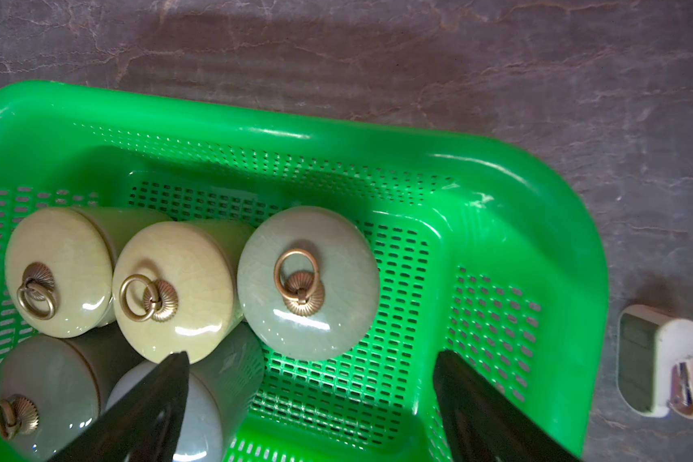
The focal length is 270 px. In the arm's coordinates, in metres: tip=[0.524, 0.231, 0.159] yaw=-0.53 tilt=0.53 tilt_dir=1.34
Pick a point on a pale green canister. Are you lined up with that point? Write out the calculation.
Pale green canister: pixel (308, 283)
Going straight down, the gripper lands at: (324, 322)
Gap right in the picture: about -0.008 m
Gap up in the picture: about 0.019 m
Picture right, in the arm's axes = (cos(yaw), sin(yaw)) = (cos(-0.53), sin(-0.53)) = (0.863, -0.506)
Picture up, in the arm's axes = (-sin(yaw), cos(yaw)) = (0.506, 0.863)
Move = gap right * picture right + gap up * picture up = -0.008 * (0.863, -0.506) + 0.019 * (0.506, 0.863) = (0.003, 0.020) m
Target = tip + move = (0.524, 0.231) + (0.003, 0.020) = (0.527, 0.251) m
Distance to move = sqrt(0.003^2 + 0.020^2) = 0.02022 m
Lined up (within 0.02 m)? 0.02022 >= 0.02, so no
